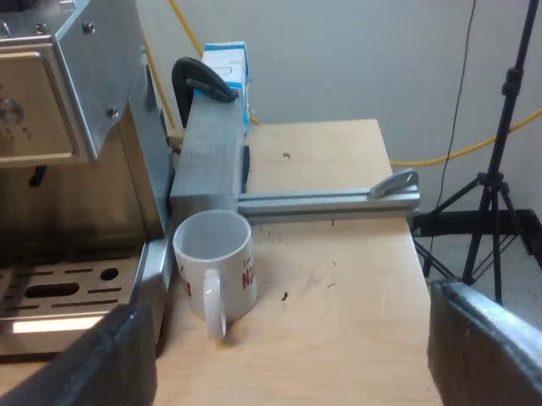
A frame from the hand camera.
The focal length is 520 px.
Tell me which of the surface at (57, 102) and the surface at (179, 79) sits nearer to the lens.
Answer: The surface at (57, 102), it seems.
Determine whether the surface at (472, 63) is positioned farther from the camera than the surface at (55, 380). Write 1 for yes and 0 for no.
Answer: 1
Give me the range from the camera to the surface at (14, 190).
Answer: Its depth is about 561 millimetres.
